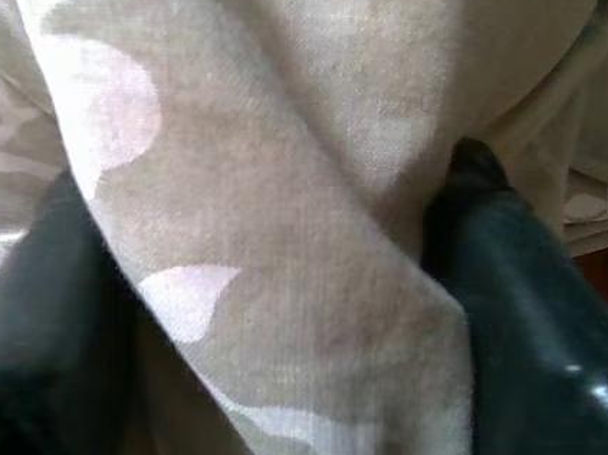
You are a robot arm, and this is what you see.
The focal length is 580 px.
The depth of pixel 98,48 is 6 cm.
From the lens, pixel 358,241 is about 6 cm away.
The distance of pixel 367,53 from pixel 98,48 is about 3 cm.
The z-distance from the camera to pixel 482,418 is 6 cm.
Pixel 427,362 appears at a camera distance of 6 cm.
